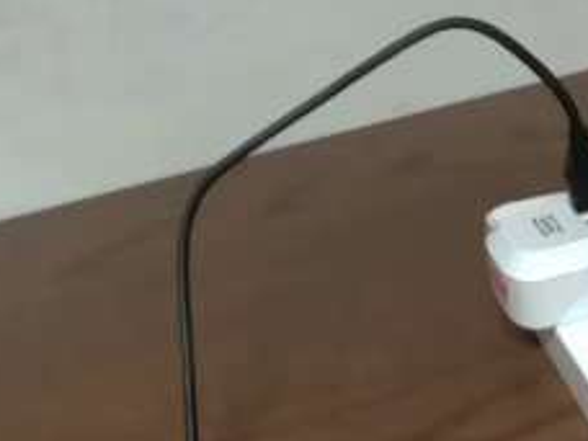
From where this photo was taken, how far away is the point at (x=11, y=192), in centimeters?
Its depth is about 62.9 cm.
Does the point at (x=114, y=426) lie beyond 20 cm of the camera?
Yes
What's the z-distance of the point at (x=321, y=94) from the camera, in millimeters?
It's 592 mm away.
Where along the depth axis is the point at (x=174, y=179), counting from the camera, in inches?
It's roughly 24.3 in from the lens.
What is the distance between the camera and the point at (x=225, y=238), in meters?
The depth is 0.514 m.
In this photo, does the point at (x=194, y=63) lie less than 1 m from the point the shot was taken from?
Yes
